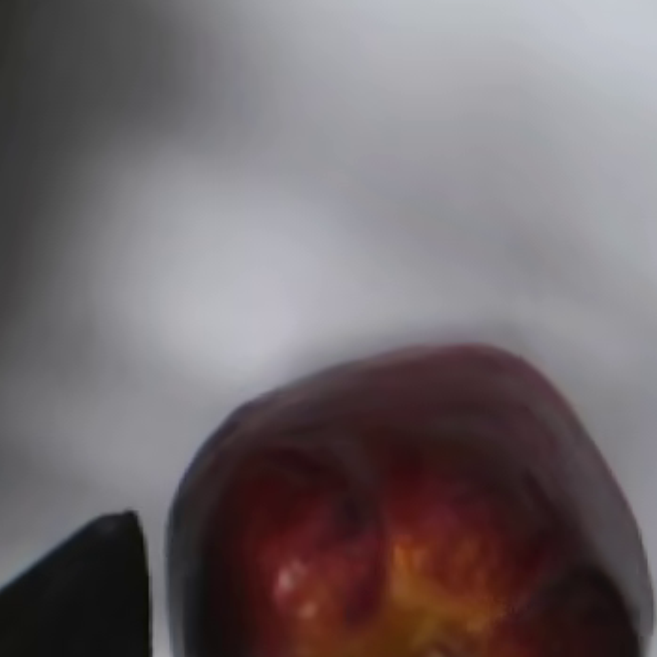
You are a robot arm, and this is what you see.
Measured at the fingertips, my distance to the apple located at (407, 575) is 22 millimetres.
